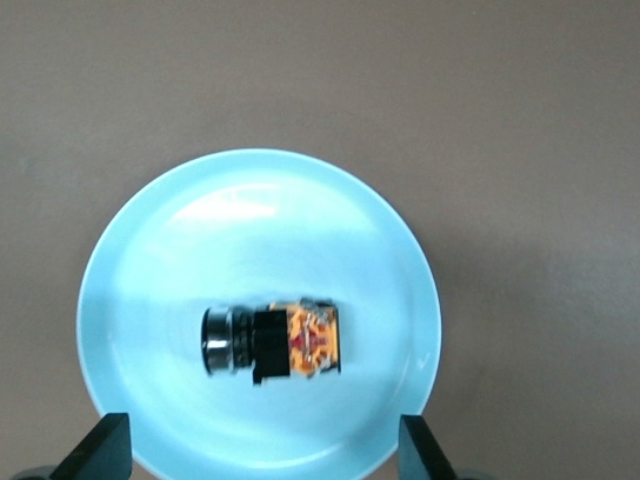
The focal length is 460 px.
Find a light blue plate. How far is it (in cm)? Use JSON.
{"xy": [251, 226], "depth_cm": 23.7}
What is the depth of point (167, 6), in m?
0.236
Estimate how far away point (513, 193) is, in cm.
23.7
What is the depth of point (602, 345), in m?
0.242
